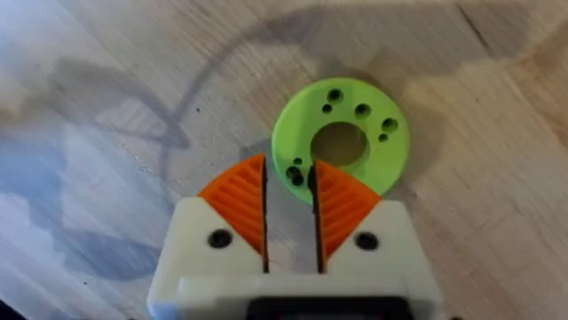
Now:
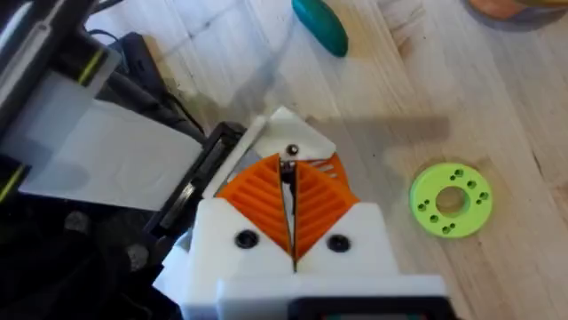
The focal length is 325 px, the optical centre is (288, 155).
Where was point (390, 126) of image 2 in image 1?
[199, 50]
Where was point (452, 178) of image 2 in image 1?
[326, 109]
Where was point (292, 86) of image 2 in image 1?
[12, 35]
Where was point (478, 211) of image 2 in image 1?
[386, 153]
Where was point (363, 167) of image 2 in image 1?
[188, 135]
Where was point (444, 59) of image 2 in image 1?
out of view
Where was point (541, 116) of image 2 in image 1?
out of view
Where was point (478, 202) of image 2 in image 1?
[383, 138]
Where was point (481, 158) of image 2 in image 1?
[372, 54]
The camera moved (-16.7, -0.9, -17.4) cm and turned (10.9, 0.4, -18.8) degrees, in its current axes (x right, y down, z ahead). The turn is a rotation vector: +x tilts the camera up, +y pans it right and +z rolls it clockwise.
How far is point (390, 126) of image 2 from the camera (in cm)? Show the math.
Match in image 1: (199, 50)
Lens distortion: small
With the camera's turn undone = (199, 50) rotated by (-10.9, -0.4, 18.8) degrees = (228, 92)
Shift in x = 228 - 390 = -162 px
Pixels from centre = 228 - 288 = -60 px
Depth = (focal length * move right - pixels from centre * move ahead) / shift = (325 * (-16.7) - (-60) * (-17.4)) / (-162) = (-5427.5 - 1044) / (-162) = -6471.5 / (-162) = 39.9 cm
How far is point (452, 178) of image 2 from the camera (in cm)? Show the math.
Match in image 1: (326, 109)
Lens distortion: small
With the camera's turn undone = (326, 109) rotated by (-10.9, -0.4, 18.8) degrees = (326, 184)
Shift in x = 326 - 452 = -126 px
Pixels from centre = 326 - 288 = 38 px
Depth = (focal length * move right - pixels from centre * move ahead) / shift = (325 * (-16.7) - 38 * (-17.4)) / (-126) = (-5427.5 - (-661.2)) / (-126) = -4766.3 / (-126) = 37.8 cm
